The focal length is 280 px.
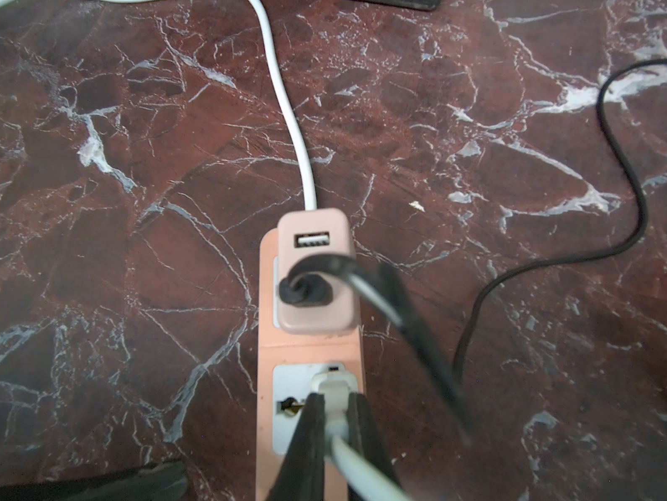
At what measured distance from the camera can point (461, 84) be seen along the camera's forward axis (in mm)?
190

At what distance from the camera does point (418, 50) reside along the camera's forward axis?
7.95 inches

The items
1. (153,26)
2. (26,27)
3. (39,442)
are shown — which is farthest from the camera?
(26,27)

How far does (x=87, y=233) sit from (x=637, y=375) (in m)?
0.339

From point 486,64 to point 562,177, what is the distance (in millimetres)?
89

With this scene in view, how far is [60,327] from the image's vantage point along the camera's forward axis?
18.8cm

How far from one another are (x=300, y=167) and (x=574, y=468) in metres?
0.206

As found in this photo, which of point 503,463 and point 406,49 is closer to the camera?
point 503,463

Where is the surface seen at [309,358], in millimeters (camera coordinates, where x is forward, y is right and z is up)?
(131, -11, -46)

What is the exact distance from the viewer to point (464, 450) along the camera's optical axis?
141mm

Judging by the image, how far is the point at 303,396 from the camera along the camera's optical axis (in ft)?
0.418

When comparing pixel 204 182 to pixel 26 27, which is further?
pixel 26 27

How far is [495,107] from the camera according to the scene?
183 millimetres

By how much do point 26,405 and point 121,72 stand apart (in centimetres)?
23.9

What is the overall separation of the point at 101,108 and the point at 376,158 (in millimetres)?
230

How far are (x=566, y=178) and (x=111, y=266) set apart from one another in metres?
0.296

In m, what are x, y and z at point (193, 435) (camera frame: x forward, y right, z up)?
(0.160, -0.079, -0.097)

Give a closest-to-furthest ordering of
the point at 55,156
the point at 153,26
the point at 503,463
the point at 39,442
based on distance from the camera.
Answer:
the point at 503,463 → the point at 39,442 → the point at 55,156 → the point at 153,26

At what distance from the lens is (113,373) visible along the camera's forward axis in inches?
6.91

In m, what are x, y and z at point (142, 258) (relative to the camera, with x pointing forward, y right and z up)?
(0.192, -0.130, -0.005)

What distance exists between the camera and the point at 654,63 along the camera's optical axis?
0.569 ft

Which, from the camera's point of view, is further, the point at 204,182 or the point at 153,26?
the point at 153,26

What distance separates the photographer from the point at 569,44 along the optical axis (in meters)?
0.186
